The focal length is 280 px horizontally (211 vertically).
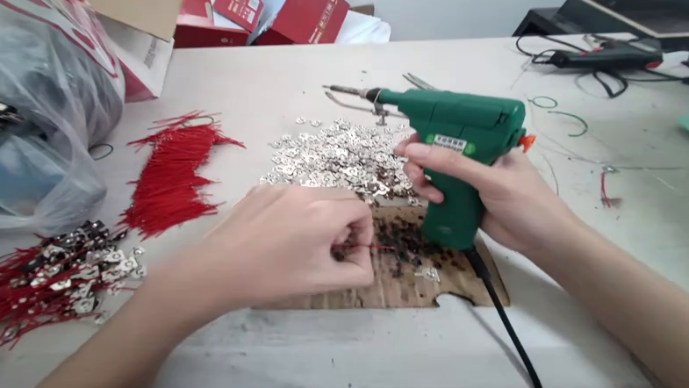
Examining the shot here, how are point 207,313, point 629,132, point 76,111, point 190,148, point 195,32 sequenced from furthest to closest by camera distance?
1. point 195,32
2. point 629,132
3. point 190,148
4. point 76,111
5. point 207,313

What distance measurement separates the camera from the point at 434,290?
0.872 ft

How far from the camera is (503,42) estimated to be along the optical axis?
48.8 centimetres

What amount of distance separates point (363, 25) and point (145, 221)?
3.575ft

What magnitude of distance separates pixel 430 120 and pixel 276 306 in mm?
230

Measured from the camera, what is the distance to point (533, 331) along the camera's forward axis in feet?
0.840

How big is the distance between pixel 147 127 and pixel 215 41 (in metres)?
0.596

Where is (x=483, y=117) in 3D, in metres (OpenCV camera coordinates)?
(0.092, -0.069, 0.187)

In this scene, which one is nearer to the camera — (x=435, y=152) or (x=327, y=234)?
(x=327, y=234)

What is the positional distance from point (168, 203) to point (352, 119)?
25.6 cm

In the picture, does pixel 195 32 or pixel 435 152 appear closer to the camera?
pixel 435 152

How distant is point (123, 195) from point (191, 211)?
8.7 cm

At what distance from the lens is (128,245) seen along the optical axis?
27.0 cm

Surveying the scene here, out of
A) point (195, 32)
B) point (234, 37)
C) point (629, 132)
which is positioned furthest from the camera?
point (234, 37)

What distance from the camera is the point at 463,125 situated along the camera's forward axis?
0.652 ft

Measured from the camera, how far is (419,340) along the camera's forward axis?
0.836 feet

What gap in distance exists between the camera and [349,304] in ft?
0.840

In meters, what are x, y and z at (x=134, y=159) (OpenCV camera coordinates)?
(-0.259, -0.055, 0.317)

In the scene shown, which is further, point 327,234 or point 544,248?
point 544,248

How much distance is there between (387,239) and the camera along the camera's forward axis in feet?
0.927

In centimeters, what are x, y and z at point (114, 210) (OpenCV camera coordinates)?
(-24.2, 2.3, 28.3)

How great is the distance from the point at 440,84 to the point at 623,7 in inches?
31.74

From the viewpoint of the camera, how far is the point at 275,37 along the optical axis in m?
1.007
